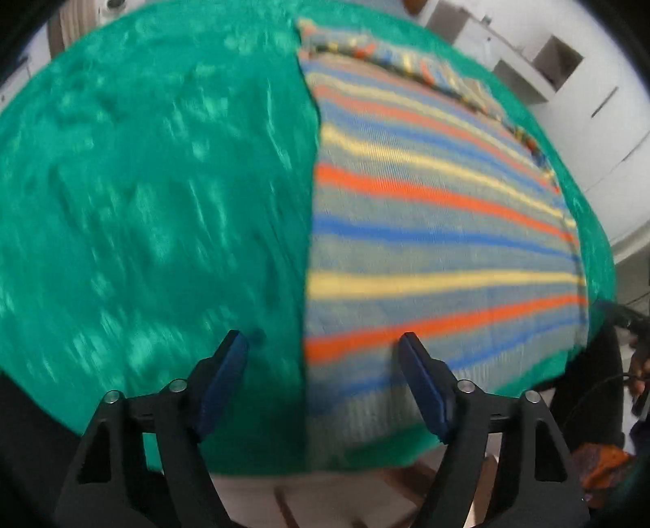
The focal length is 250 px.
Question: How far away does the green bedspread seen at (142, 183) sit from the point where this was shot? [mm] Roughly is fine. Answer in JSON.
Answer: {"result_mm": 111}

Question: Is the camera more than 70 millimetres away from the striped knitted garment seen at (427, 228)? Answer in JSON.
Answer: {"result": true}

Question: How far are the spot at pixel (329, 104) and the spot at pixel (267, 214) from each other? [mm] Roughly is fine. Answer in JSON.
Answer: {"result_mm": 103}

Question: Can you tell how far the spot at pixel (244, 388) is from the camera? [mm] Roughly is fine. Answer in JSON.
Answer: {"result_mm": 107}

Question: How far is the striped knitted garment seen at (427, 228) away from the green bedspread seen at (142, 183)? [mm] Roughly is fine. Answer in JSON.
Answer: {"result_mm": 174}

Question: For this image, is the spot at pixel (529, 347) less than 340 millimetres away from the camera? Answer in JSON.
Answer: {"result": true}

